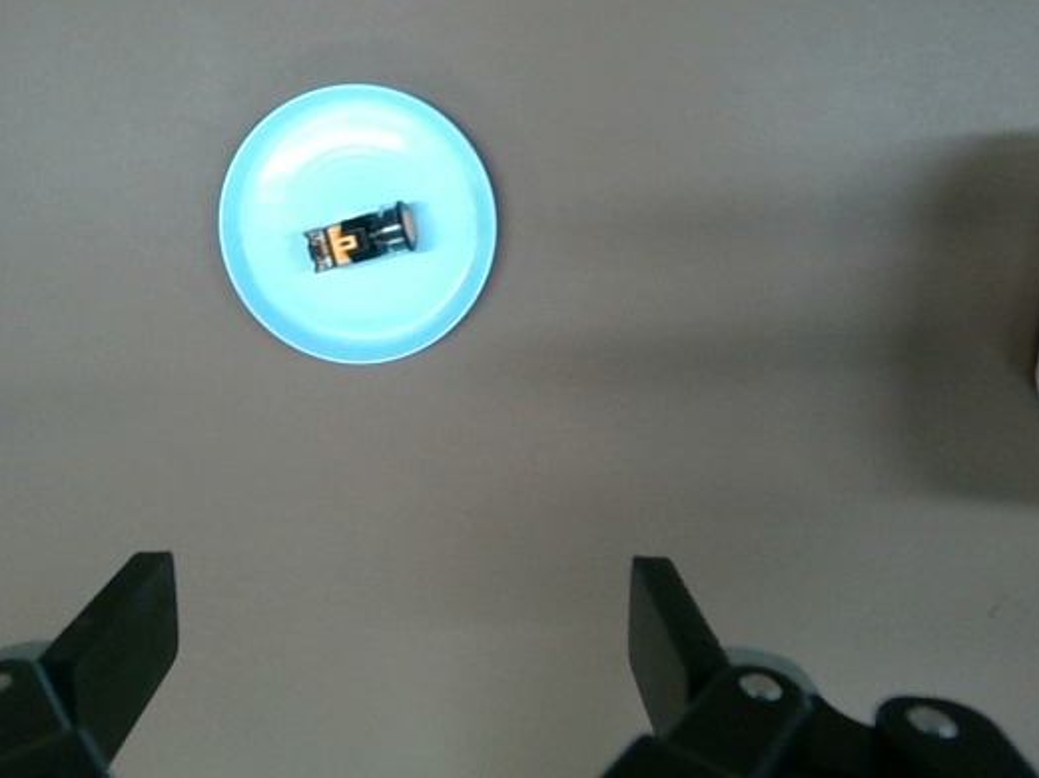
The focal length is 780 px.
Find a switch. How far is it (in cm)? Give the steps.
Location: (363, 236)
Opposite edges: (310, 249), (413, 224)
Span in the image = √((413 - 310)² + (249 - 224)²) = 106 px
Real span ≈ 6.8 cm
Distance = focal length · real span / span in the image = 780 · 6.8 / 106 = 50.0 cm
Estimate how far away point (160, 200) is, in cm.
53.5
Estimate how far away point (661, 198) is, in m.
0.519
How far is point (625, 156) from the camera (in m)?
0.516
